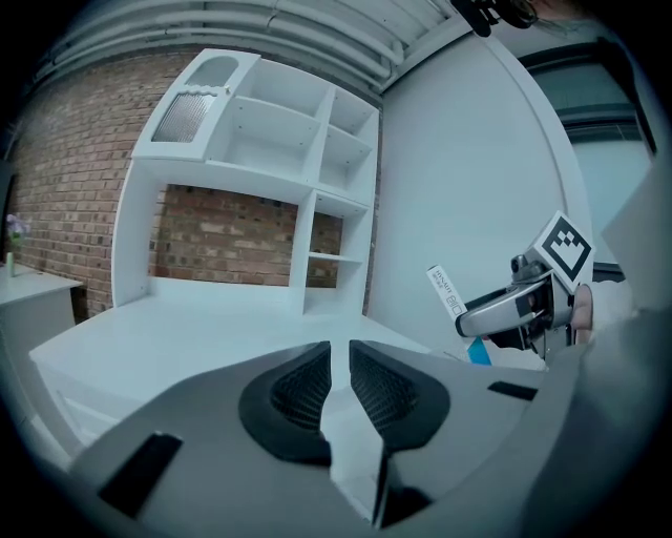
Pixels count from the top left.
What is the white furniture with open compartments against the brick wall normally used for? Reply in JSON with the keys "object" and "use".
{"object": "shelving unit", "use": "storing and displaying things"}
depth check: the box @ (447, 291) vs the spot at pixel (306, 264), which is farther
the spot at pixel (306, 264)
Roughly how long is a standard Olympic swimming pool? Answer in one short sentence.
An Olympic swimming pool is 50 metres long.
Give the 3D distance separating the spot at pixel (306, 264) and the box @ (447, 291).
490 millimeters
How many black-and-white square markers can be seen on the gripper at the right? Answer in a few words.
One marker
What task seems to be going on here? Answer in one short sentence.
A second gripper seems to be handling a slim white box with printing on it near the desk.
